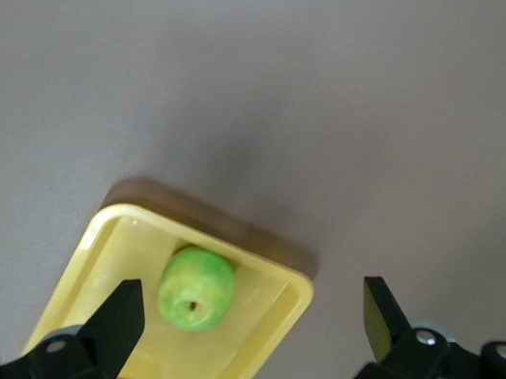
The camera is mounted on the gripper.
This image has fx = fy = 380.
> Checking: how far is the apple from my camera right now?
36.8cm
> the apple how wide
7.7cm
